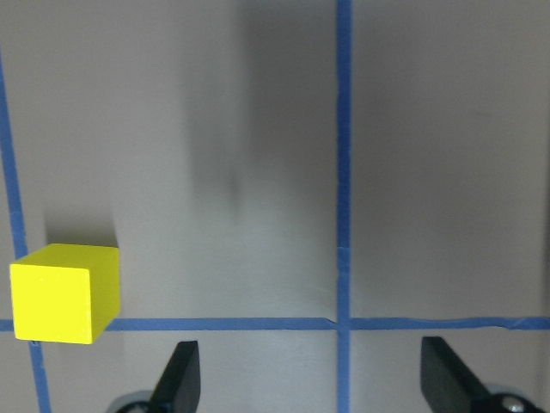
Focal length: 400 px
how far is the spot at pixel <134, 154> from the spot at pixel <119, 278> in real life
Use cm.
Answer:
roughly 9.4 cm
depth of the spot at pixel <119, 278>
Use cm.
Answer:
roughly 30.1 cm
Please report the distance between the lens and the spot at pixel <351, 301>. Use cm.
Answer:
roughly 30.1 cm
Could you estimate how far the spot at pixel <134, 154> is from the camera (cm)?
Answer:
roughly 28.4 cm
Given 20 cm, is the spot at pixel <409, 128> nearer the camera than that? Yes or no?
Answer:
no
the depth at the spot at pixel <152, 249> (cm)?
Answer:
roughly 29.6 cm
